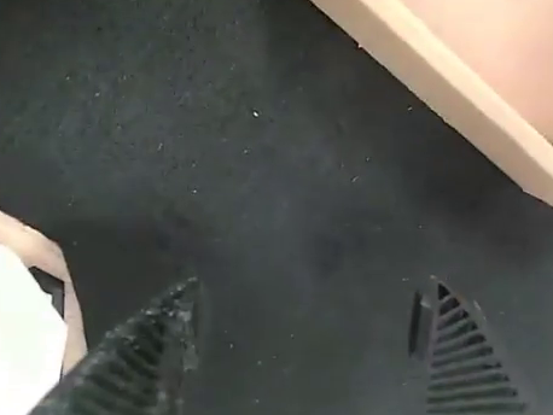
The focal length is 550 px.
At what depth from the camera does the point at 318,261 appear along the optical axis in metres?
0.231

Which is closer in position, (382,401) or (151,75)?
(151,75)

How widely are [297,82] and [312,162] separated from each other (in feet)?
0.102

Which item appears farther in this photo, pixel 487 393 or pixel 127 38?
pixel 127 38

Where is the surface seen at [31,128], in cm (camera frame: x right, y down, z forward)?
(-8.6, -2.8, 19.3)

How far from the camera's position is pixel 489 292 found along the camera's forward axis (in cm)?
25.2

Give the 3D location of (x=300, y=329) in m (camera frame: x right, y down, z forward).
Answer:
(0.010, 0.054, 0.241)

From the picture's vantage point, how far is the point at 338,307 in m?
0.240

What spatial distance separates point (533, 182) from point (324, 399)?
0.436ft

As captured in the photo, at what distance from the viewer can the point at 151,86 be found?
196mm

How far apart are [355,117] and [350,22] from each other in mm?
43

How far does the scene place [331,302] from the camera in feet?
0.783

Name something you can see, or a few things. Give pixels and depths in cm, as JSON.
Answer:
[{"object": "box", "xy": [453, 79], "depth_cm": 15.5}]

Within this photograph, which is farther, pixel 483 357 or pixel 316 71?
pixel 316 71

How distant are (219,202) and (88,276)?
0.061 m

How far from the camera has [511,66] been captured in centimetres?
22.0

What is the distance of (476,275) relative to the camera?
247 mm

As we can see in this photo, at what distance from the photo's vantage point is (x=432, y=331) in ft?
0.377
